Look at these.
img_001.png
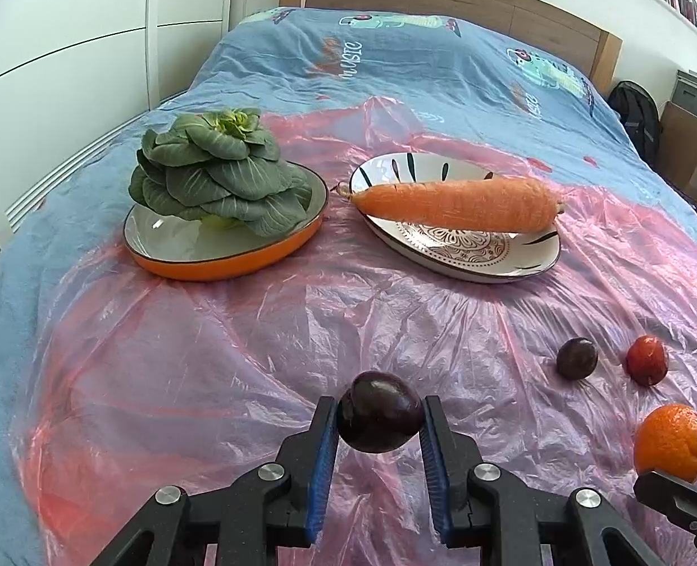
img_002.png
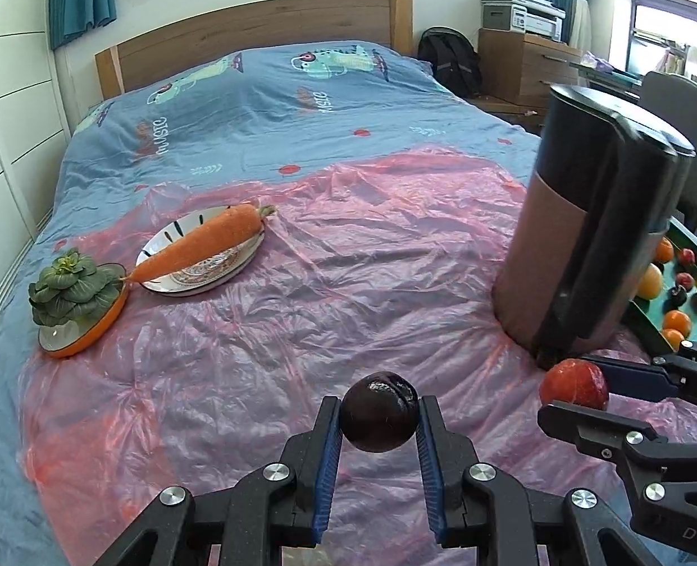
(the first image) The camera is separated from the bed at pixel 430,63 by 762 millimetres.
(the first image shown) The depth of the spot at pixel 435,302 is 205 millimetres.
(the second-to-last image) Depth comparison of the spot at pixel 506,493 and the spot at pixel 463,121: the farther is the spot at pixel 463,121.
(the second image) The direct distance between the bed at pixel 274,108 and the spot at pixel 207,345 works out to 879 millimetres.
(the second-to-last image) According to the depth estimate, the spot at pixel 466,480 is 69 millimetres from the camera.
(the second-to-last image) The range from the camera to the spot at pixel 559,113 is 828 millimetres.
